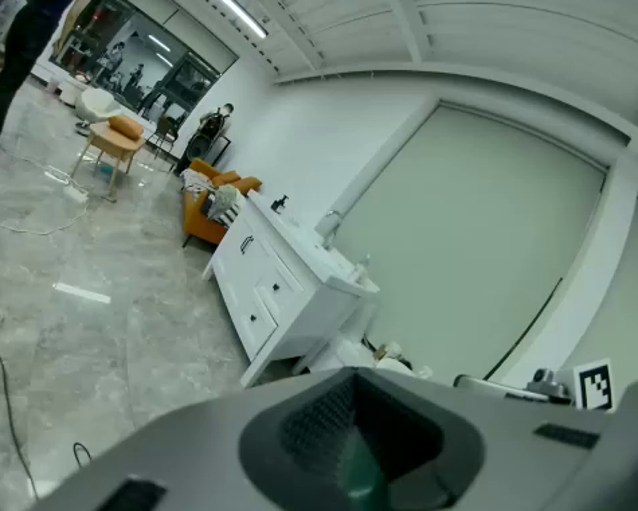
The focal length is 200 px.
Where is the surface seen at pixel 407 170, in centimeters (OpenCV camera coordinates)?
(70.7, -72.0, 150.6)

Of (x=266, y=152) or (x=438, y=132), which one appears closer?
(x=438, y=132)

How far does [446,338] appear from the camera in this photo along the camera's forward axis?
99.3 cm

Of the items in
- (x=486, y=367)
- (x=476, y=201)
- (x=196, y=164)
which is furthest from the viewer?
(x=196, y=164)

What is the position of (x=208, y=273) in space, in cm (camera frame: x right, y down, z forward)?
(-87.2, 13.3, 154.9)

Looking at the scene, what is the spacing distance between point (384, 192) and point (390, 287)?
2.561 ft

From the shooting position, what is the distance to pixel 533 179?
2.892 ft

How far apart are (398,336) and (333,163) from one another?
1.558 meters

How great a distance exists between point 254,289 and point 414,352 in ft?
3.362

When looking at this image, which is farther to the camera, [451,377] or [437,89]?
[437,89]

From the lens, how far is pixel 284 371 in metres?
1.230

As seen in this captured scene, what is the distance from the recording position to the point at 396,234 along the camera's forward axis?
1.396 meters

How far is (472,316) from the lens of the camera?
0.940 metres

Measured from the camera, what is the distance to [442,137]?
1.397 m

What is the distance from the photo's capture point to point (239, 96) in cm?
356.1

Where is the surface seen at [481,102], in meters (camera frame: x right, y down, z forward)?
(1.296, -1.346, 1.155)

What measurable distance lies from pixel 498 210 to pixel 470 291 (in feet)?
1.928

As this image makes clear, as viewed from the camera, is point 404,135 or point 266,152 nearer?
point 404,135

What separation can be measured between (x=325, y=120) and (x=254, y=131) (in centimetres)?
190.3

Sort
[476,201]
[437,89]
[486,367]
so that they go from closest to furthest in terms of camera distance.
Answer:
[486,367] < [476,201] < [437,89]

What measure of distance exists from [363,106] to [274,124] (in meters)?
1.692

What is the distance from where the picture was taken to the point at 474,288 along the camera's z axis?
977 mm

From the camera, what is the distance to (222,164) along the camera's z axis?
3.785 metres
